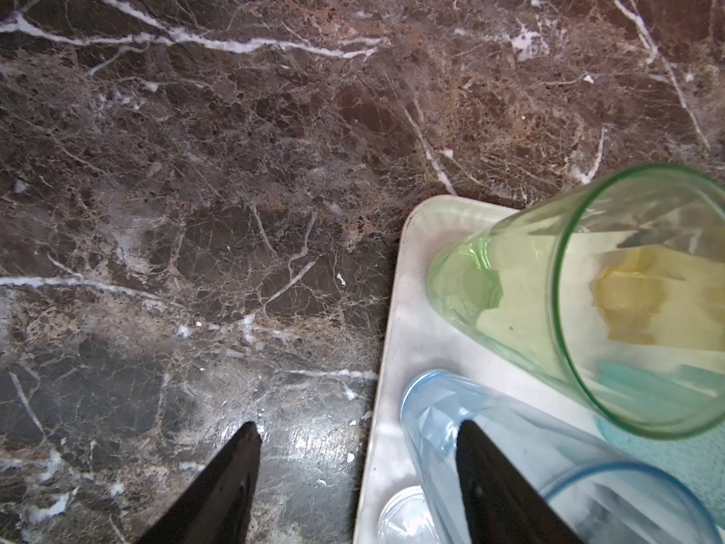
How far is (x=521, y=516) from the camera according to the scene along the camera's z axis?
6.3 cm

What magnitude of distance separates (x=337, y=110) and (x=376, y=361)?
0.588 feet

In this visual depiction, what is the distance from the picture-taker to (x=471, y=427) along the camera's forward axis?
0.294ft

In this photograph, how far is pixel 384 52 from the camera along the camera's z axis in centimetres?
23.5

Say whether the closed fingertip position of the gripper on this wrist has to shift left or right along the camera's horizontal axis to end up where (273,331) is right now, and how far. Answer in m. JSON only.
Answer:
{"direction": "left", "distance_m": 0.062}

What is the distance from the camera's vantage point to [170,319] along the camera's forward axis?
0.694ft

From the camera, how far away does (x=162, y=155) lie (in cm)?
21.1

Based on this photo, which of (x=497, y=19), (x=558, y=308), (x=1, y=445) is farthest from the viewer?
(x=497, y=19)

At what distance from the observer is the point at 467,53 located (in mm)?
245

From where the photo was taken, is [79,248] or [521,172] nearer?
[79,248]

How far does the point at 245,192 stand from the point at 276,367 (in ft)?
0.40

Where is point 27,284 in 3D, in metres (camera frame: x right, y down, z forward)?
(-0.223, 0.008, 0.199)

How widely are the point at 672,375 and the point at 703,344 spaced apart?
0.047 ft

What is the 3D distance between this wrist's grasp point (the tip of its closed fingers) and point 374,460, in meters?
0.15

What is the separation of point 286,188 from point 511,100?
0.640 feet

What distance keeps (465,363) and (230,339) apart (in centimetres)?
17.5

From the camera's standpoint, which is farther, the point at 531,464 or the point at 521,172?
the point at 521,172

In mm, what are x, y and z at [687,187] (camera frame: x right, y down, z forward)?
(110, -27, 106)

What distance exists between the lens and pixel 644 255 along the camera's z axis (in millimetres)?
137

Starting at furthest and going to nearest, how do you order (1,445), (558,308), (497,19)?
(497,19), (1,445), (558,308)

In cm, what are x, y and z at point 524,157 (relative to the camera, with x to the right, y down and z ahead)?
(13.2, -8.8, 25.1)

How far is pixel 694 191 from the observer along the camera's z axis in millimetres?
106

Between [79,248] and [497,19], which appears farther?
[497,19]

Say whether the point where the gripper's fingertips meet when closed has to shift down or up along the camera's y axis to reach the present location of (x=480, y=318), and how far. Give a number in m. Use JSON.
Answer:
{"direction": "up", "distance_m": 0.028}

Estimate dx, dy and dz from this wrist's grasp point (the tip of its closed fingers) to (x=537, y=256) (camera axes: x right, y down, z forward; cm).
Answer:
(6.1, -5.3, 0.8)

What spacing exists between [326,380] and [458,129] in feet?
0.69

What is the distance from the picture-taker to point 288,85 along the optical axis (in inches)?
8.83
